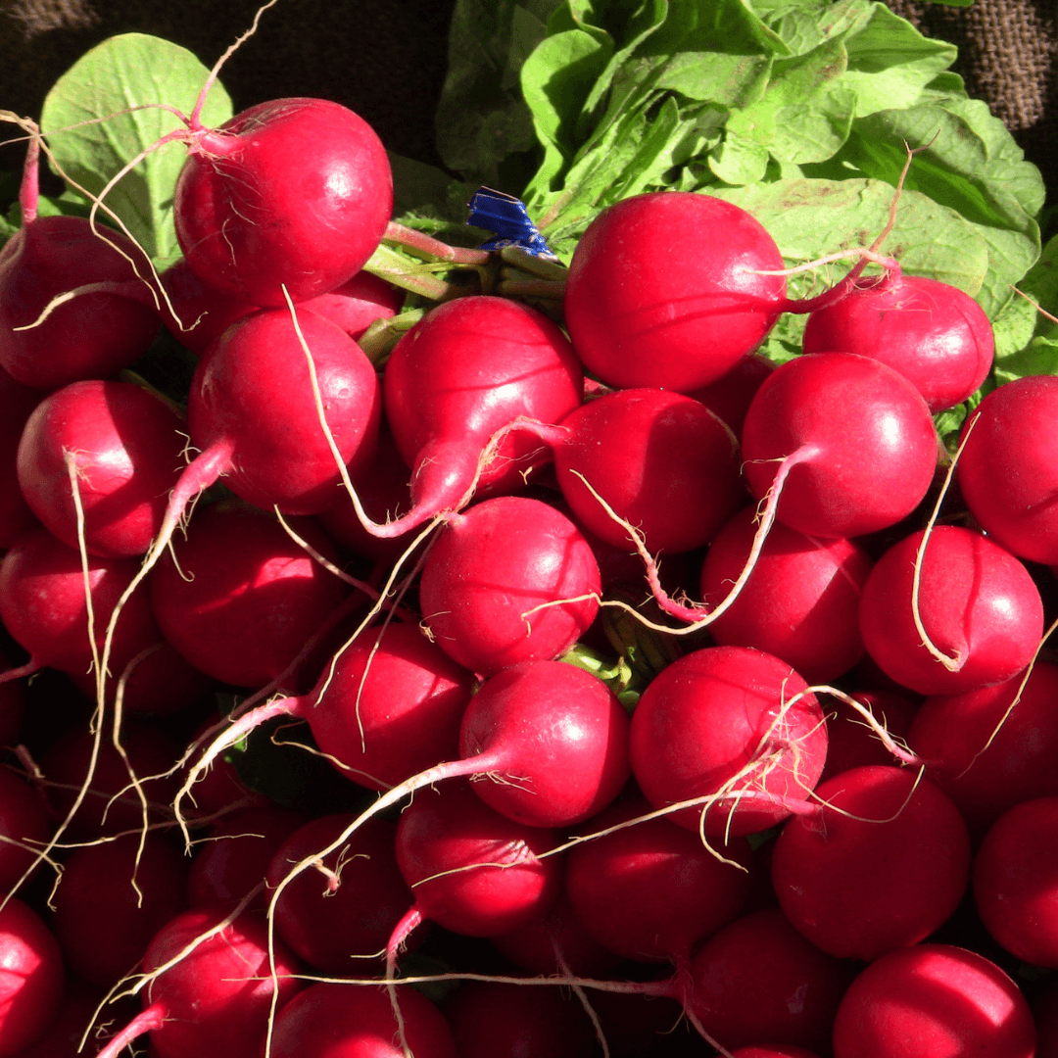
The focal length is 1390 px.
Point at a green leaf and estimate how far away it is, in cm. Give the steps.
Location: (860, 223)
Endpoints: (710, 192), (987, 255)
Size in pixels = √((987 − 710)² + (255 − 192)²) = 284 px
Real size ≈ 4.9 cm
Distance from the camera = focal length × real size ÷ size in pixels = 1390 × 4.9 ÷ 284 = 24.0 cm
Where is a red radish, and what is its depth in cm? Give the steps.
Location: (474, 398)
Endpoints: (389, 533), (531, 309)
Size in pixels = √((531 − 389)² + (533 − 309)²) = 265 px
Real size ≈ 3.7 cm
Distance from the camera = focal length × real size ÷ size in pixels = 1390 × 3.7 ÷ 265 = 19.4 cm
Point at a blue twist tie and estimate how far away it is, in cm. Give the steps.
Location: (505, 222)
Endpoints: (473, 197), (555, 261)
Size in pixels = √((555 − 473)² + (261 − 197)²) = 104 px
Real size ≈ 1.6 cm
Distance from the camera = focal length × real size ÷ size in pixels = 1390 × 1.6 ÷ 104 = 21.4 cm
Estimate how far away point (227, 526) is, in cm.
20.9
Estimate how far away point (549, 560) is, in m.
0.184
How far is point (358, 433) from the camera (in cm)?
19.6
